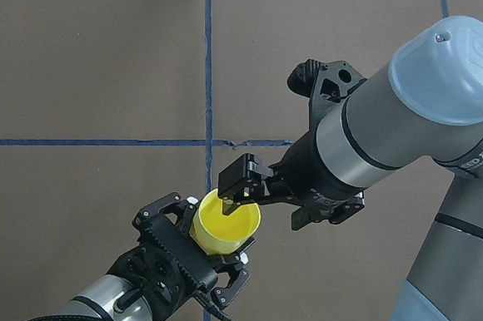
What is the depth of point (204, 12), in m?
0.983
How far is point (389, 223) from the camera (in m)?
0.854
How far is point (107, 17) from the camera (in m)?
0.980
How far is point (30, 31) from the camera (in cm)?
96.9
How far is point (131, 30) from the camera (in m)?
0.971
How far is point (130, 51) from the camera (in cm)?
95.5
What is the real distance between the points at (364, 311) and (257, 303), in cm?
14.7
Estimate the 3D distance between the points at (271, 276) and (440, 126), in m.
0.445
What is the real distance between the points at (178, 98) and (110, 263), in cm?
28.7
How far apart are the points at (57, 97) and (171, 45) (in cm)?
20.6
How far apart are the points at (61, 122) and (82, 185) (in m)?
0.113
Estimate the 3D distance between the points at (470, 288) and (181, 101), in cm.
59.2
